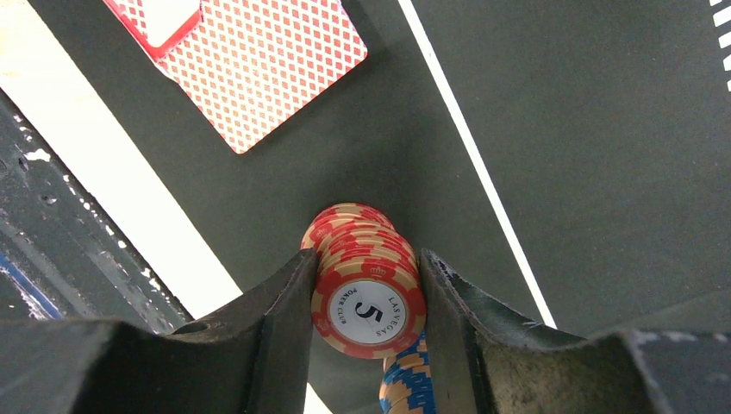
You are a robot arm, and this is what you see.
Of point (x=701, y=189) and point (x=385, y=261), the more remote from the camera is point (x=701, y=189).
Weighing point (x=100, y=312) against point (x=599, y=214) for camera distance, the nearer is point (x=599, y=214).
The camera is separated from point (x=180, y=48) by 13 cm.
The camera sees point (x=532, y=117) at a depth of 15 cm.
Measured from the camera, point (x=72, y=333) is 3 cm away.
